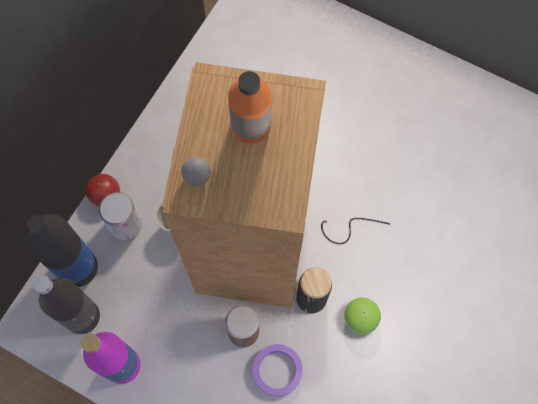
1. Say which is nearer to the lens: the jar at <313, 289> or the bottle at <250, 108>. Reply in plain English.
Closer: the bottle
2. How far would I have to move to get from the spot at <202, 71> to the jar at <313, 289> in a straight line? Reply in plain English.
Somewhere around 50cm.
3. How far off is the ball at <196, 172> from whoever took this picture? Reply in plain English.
Depth: 104cm.
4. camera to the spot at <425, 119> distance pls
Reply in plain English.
171cm from the camera.
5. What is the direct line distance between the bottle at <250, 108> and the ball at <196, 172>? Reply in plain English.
About 12cm apart.
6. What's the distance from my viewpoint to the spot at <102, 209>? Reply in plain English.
It's 152cm away.
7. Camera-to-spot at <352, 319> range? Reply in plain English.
Approximately 149cm.
